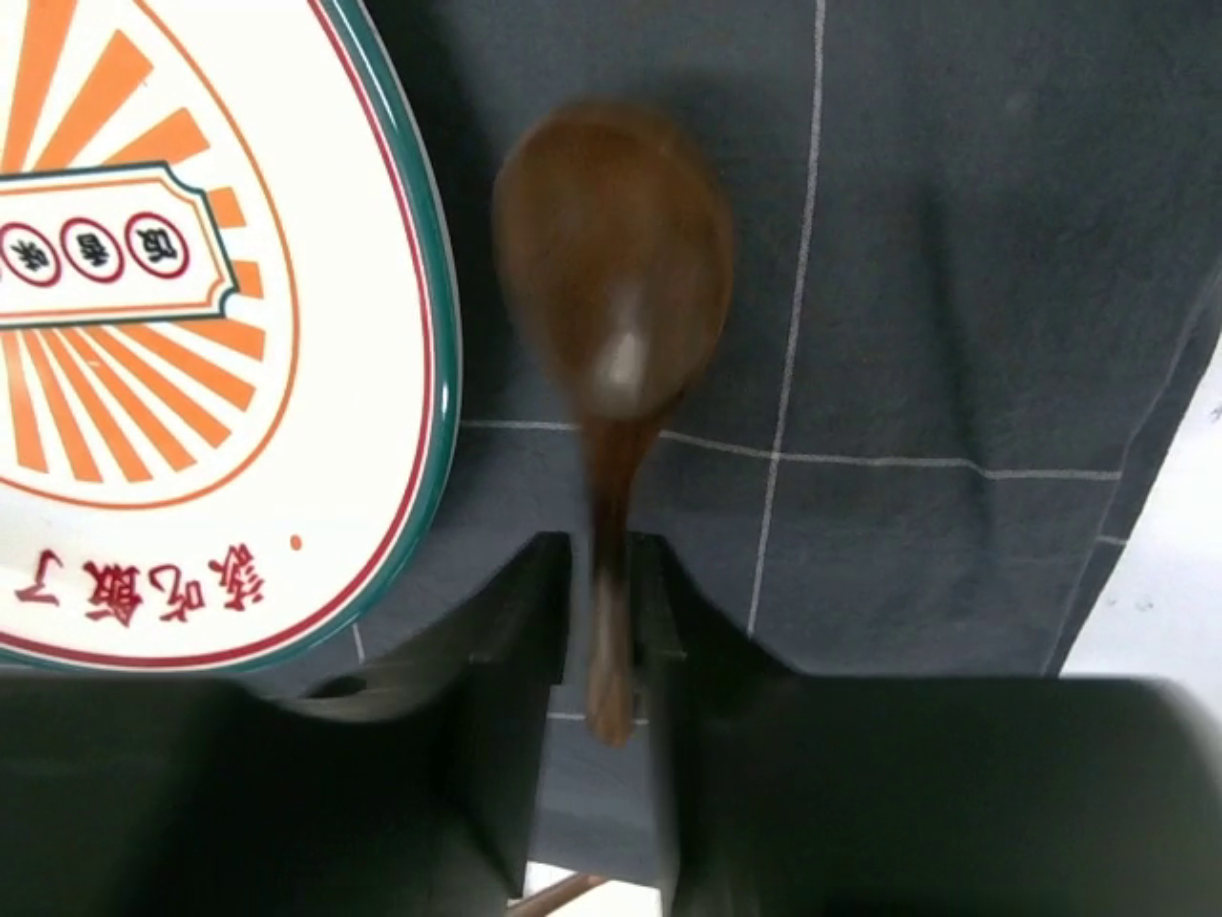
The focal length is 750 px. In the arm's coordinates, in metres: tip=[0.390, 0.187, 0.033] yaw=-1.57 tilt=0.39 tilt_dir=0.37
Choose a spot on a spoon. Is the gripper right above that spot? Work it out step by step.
Spoon: at (613, 234)
Spot straight below the gripper: (598, 549)
Error right in the picture ~ 0.005 m
Error up in the picture ~ 0.064 m
Picture right, in the arm's axes = (cos(yaw), sin(yaw)) = (cos(-1.57), sin(-1.57)) = (0.001, -1.000)
Picture up, in the arm's axes = (-sin(yaw), cos(yaw)) = (1.000, 0.001)
Move = error right * picture right + error up * picture up = 0.005 * (0.001, -1.000) + 0.064 * (1.000, 0.001) = (0.064, -0.005) m
Goal = tip + move = (0.390, 0.187) + (0.064, -0.005) = (0.454, 0.182) m
Length of the move = sqrt(0.064**2 + (-0.005)**2) = 0.064 m
Lined up (within 0.02 m)? 0.064 >= 0.02, so no
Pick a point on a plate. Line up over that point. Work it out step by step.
Plate: at (231, 354)
Spot straight below the gripper: (598, 549)
Error right in the picture ~ -0.076 m
Error up in the picture ~ 0.034 m
Picture right, in the arm's axes = (cos(yaw), sin(yaw)) = (cos(-1.57), sin(-1.57)) = (0.001, -1.000)
Picture up, in the arm's axes = (-sin(yaw), cos(yaw)) = (1.000, 0.001)
Move = error right * picture right + error up * picture up = -0.076 * (0.001, -1.000) + 0.034 * (1.000, 0.001) = (0.034, 0.076) m
Goal = tip + move = (0.390, 0.187) + (0.034, 0.076) = (0.424, 0.263) m
Length of the move = sqrt(0.034**2 + 0.076**2) = 0.083 m
Lined up to begin with (within 0.02 m)? 0.083 >= 0.02, so no
